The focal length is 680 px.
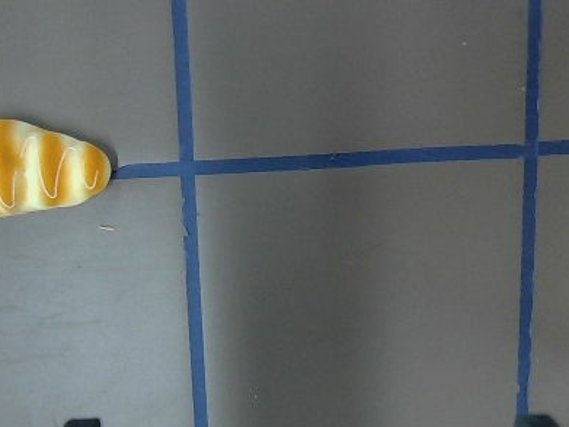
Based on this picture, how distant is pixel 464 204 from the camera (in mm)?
491

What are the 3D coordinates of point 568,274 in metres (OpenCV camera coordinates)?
(0.207, 0.045, 0.502)

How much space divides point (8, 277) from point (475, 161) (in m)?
0.339

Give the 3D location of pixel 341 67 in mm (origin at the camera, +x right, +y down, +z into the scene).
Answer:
(38, -99, 476)

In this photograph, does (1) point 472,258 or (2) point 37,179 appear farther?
(1) point 472,258

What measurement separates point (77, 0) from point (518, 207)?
13.21 inches

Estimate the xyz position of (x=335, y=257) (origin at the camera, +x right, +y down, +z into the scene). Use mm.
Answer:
(36, 31, 488)

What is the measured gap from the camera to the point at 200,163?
47.5 centimetres

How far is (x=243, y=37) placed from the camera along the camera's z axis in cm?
46.9

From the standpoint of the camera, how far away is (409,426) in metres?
0.505

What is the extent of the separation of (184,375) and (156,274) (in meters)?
0.077

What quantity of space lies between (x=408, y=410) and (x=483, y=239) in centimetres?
13.8

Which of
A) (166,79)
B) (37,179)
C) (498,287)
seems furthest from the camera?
(498,287)

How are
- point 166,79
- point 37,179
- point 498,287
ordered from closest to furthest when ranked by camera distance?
point 37,179
point 166,79
point 498,287

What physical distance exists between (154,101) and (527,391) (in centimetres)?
34.5

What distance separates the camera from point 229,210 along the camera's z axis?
479mm

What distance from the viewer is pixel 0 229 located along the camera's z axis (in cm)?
46.8

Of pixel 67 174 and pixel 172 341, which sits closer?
pixel 67 174

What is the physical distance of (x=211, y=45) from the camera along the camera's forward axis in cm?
46.8

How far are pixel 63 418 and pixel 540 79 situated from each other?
0.417 metres

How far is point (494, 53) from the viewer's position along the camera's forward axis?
1.583 ft

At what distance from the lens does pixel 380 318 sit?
1.624 feet
